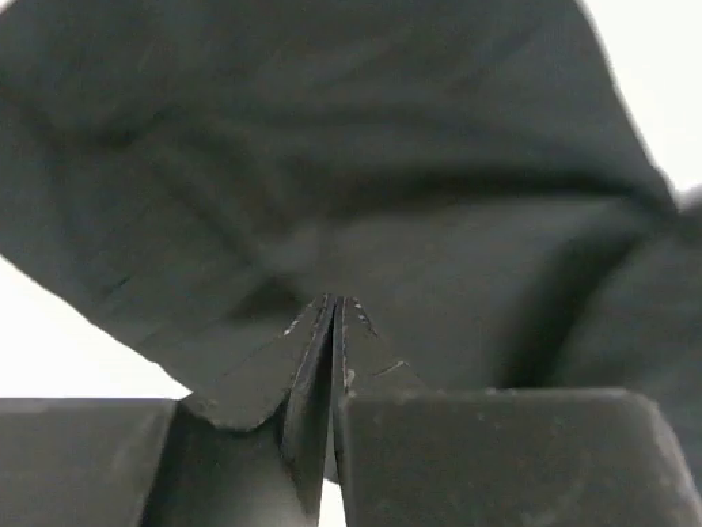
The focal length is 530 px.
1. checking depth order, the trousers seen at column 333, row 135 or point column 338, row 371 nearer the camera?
Point column 338, row 371
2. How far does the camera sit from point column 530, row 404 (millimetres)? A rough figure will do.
34mm
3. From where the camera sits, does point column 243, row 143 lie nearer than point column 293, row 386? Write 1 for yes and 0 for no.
0
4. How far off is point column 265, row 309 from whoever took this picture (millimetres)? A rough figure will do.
211mm
